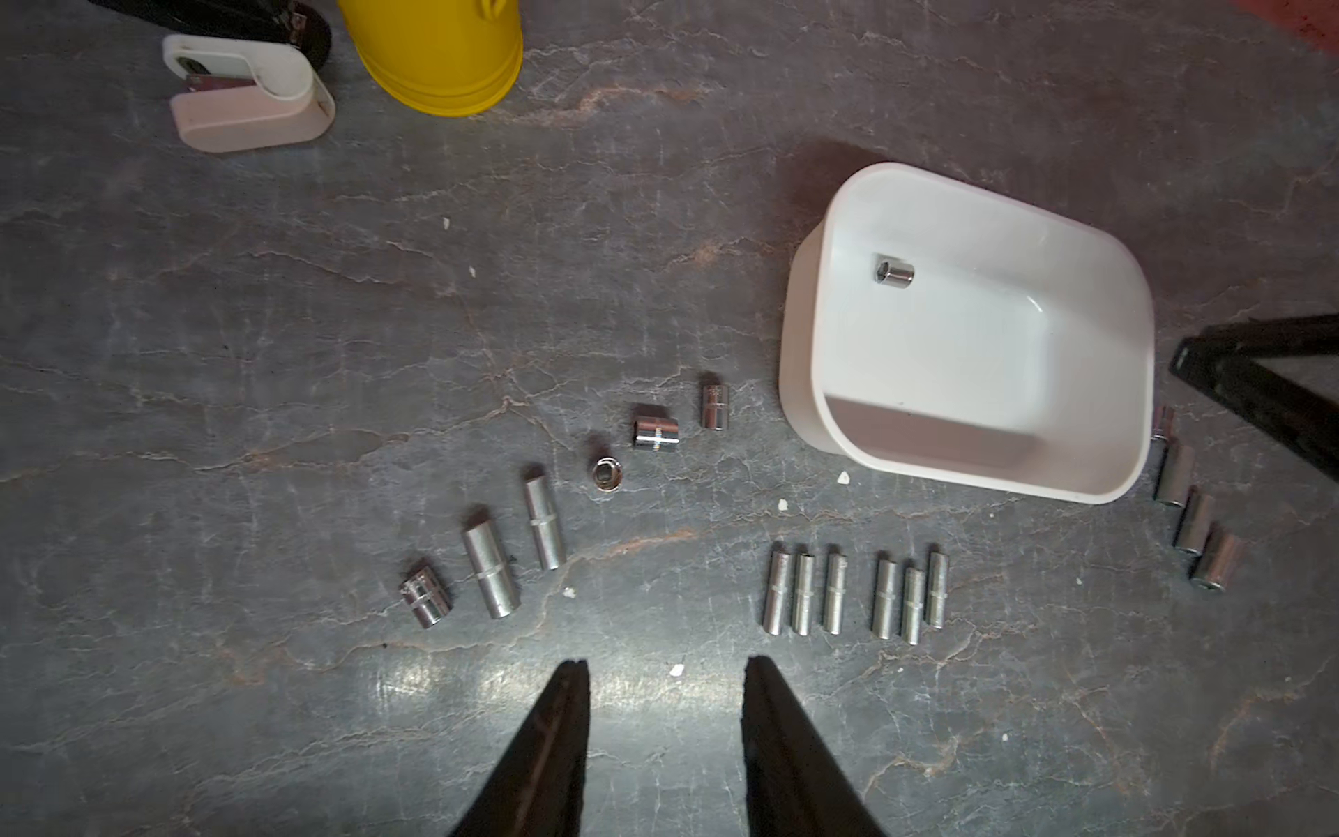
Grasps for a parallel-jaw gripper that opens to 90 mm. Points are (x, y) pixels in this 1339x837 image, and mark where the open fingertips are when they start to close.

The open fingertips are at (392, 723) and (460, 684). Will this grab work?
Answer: No

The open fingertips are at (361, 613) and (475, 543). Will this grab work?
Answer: No

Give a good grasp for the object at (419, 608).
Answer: [[395, 617], [462, 571]]

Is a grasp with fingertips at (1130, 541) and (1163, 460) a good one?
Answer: No

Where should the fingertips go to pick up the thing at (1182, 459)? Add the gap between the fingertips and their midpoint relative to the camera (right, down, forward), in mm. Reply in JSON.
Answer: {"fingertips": [[1153, 515], [1181, 433]], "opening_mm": 74, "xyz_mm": [419, 46, 391]}

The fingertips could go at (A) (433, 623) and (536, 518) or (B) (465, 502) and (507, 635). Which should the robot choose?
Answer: B

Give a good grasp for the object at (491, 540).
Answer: [[466, 578], [522, 559]]

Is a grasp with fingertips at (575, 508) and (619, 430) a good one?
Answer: Yes

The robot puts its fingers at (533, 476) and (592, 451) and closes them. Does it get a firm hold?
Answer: No

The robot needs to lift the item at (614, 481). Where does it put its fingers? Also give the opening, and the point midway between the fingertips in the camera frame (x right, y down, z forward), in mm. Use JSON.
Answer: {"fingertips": [[592, 506], [616, 439]], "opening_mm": 39, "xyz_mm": [-35, 32, 278]}

